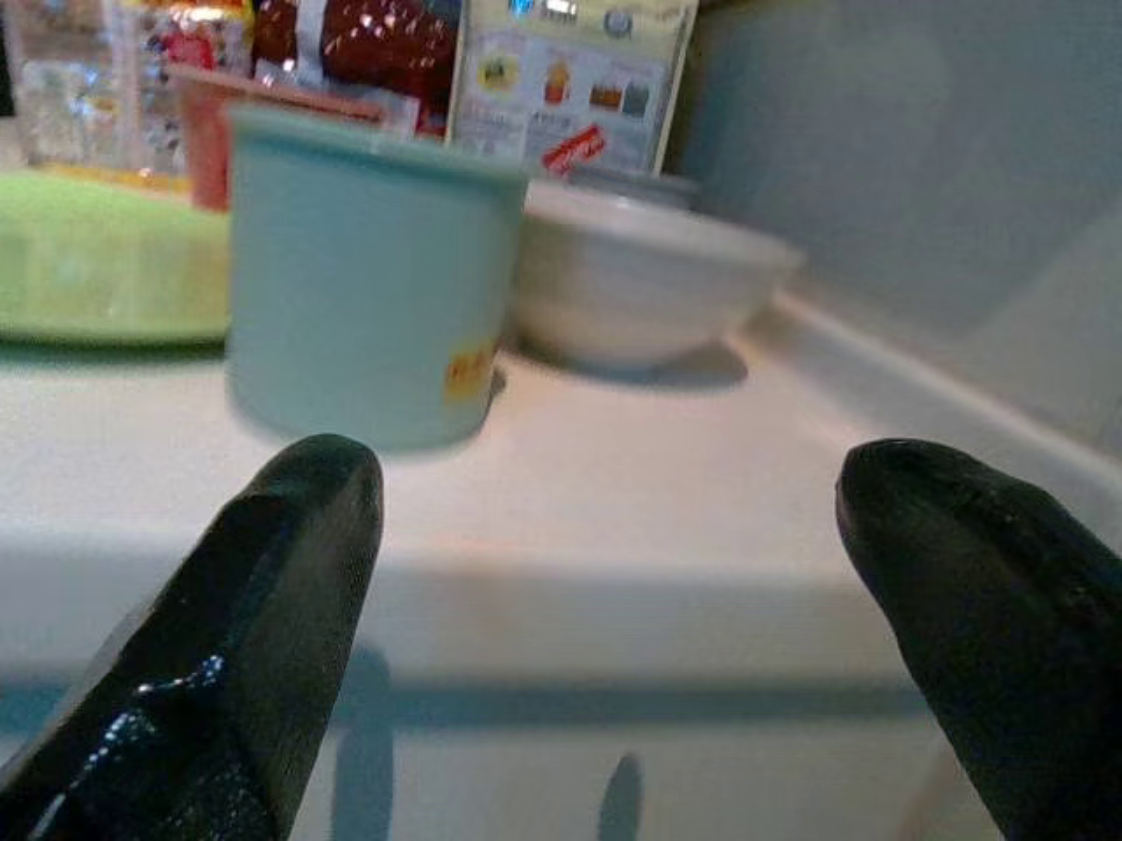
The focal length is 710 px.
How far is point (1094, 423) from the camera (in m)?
0.221
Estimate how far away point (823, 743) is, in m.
0.236
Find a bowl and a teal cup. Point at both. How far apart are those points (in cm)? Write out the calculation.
Bowl: at (628, 284), depth ≈ 26.6 cm
Teal cup: at (376, 240), depth ≈ 17.5 cm
Gap across the image ≈ 7.1 cm
Depth gap = 26.6 - 17.5 = 9.1 cm
Total distance = sqrt(gap across the image^2 + depth gap^2) = sqrt(7.1^2 + 9.1^2) = 11.5 cm
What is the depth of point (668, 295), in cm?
26.9
